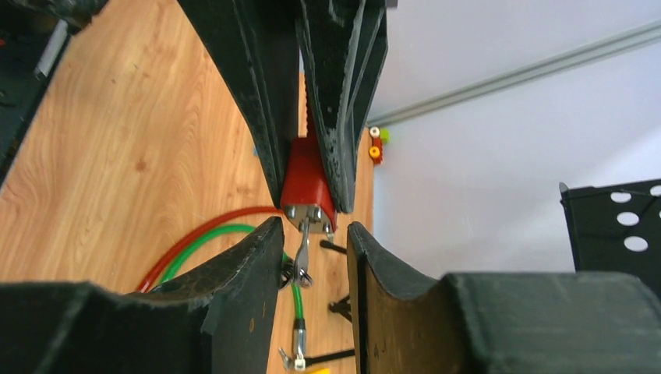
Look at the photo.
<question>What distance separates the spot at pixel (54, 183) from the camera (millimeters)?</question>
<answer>356</answer>
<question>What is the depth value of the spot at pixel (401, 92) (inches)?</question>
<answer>34.7</answer>
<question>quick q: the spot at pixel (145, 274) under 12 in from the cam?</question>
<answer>nope</answer>
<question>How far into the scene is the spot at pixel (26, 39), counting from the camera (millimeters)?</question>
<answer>349</answer>
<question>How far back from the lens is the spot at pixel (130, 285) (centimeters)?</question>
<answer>39.6</answer>
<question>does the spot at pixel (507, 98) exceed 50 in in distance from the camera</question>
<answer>nope</answer>
